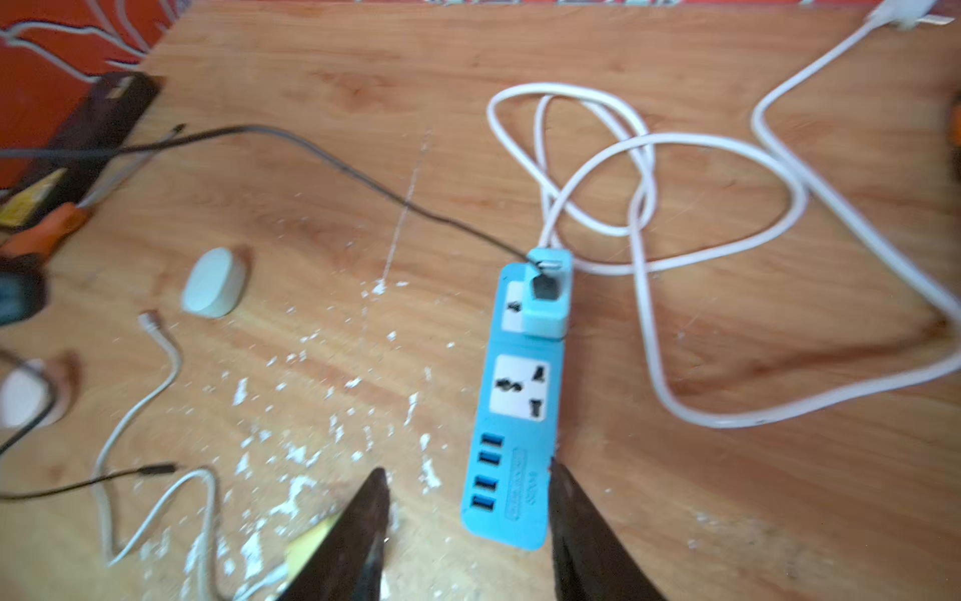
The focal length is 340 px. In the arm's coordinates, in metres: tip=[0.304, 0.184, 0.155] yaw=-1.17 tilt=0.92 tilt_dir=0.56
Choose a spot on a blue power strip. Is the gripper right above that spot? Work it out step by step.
Blue power strip: pixel (515, 428)
Going straight down, the gripper lands at: (510, 473)
Offset right in the image ≈ 0.004 m
Offset up in the image ≈ 0.023 m
Image right, in the arm's axes = (cos(yaw), sin(yaw)) = (cos(-1.17), sin(-1.17)) = (0.390, -0.921)
Image up, in the arm's axes = (-sin(yaw), cos(yaw)) = (0.921, 0.390)
Move = offset right · image right + offset up · image up = 0.004 · (0.390, -0.921) + 0.023 · (0.921, 0.390) = (0.023, 0.005) m
Goal = tip + move = (0.304, 0.184) + (0.023, 0.005) = (0.327, 0.189) m
Distance to move = √(0.023² + 0.005²) = 0.024 m
Lined up (within 0.02 m)? 0.024 ≥ 0.02, so no
